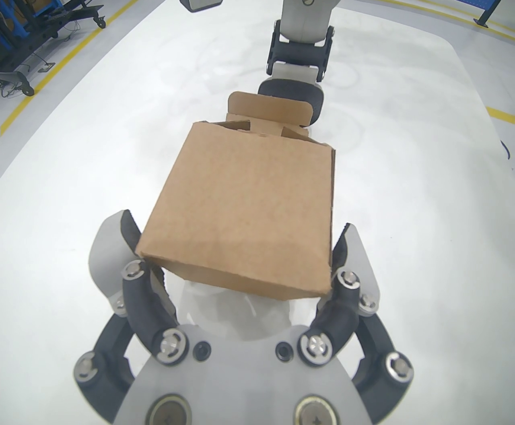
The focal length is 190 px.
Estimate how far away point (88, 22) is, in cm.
166.7
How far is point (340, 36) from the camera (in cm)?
30.6
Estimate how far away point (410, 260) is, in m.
0.161
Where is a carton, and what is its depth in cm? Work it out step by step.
Position in the image: (245, 201)
Edge pixels: (169, 175), (331, 209)
Size in the image = sqrt((331 - 169)^2 + (209 - 175)^2) = 166 px
True size ≈ 7.9 cm
Distance = focal length * true size / size in the image = 190 * 7.9 / 166 = 9.0 cm
